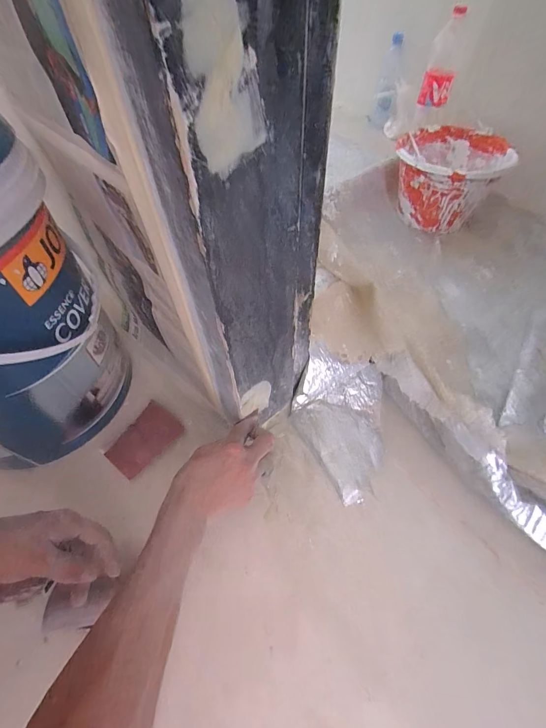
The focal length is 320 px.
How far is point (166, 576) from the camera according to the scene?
28.2cm

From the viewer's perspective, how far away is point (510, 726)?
1.007 feet

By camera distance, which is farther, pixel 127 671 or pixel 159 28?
pixel 127 671

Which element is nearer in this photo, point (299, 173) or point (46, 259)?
point (299, 173)

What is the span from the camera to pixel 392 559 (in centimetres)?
39.1

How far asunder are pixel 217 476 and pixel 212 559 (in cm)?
13.8

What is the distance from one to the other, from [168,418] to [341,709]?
14.67 inches

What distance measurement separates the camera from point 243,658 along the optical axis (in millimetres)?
351

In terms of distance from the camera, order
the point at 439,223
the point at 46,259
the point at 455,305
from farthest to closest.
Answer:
the point at 439,223 > the point at 455,305 > the point at 46,259

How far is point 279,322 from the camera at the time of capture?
340 millimetres

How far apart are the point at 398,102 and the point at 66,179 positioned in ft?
3.726

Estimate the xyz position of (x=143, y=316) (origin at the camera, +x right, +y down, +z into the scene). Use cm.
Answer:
(-19.3, -7.2, 48.5)

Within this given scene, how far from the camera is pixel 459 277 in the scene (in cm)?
68.5

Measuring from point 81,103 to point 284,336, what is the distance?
0.821ft

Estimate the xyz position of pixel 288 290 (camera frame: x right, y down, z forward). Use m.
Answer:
(0.015, -0.072, 0.318)

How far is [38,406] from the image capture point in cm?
38.2

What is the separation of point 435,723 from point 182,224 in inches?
19.29

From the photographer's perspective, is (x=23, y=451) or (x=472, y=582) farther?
(x=23, y=451)

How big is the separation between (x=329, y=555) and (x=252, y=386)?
8.91 inches

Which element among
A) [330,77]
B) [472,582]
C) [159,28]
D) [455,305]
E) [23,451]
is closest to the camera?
[159,28]

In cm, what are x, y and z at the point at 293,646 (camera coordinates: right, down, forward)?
(2.3, 30.6, 35.2)

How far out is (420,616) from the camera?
0.357m

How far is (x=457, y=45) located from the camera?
0.902 m
